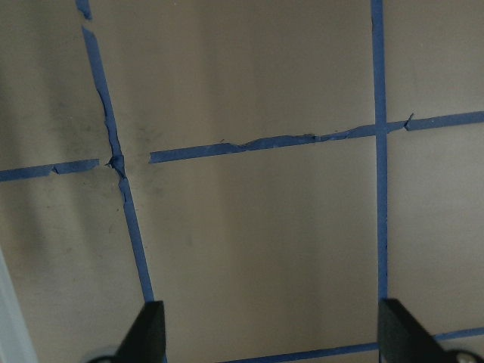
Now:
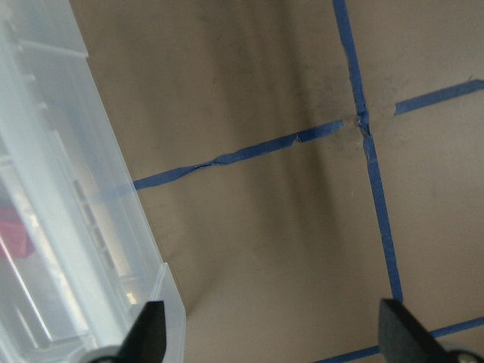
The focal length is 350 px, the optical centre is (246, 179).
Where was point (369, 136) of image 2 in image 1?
[124, 179]
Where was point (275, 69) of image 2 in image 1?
[31, 102]
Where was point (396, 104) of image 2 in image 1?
[150, 153]
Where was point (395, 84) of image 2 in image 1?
[149, 134]
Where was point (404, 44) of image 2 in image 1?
[157, 99]
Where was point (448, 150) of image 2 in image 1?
[202, 204]
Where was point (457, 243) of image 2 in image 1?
[212, 289]
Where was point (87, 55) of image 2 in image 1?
out of view
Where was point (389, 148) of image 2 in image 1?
[144, 193]
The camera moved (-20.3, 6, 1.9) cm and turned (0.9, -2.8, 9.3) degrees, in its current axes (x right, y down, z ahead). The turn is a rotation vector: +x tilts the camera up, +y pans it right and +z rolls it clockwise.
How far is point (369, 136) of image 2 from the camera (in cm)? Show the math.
Match in image 1: (124, 179)
Lens distortion: small
With the camera's turn undone = (124, 179) rotated by (-0.9, 2.8, -9.3) degrees = (145, 202)
Disparity in x = 145 - 369 = -224 px
Pixels from centre = 145 - 246 = -101 px
Depth = (focal length · move right - pixels from centre · move ahead) / disparity = (350 · (-20.3) - (-101) · 1.9) / (-224) = (-7105 - (-191.9)) / (-224) = -6913.1 / (-224) = 30.9 cm
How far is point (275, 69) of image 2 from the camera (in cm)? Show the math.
Match in image 1: (31, 102)
Lens distortion: small
With the camera's turn undone = (31, 102) rotated by (-0.9, 2.8, -9.3) degrees = (46, 143)
Disparity in x = 46 - 275 = -229 px
Pixels from centre = 46 - 246 = -200 px
Depth = (focal length · move right - pixels from centre · move ahead) / disparity = (350 · (-20.3) - (-200) · 1.9) / (-229) = (-7105 - (-380)) / (-229) = -6725 / (-229) = 29.4 cm
